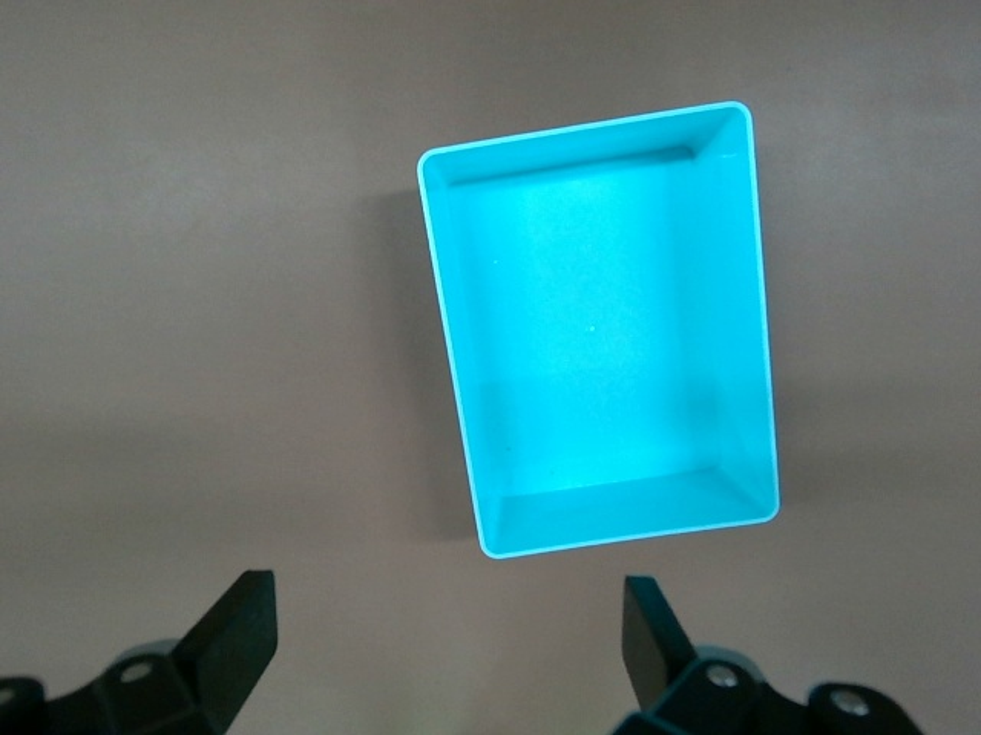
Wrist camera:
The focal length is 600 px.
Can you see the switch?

No

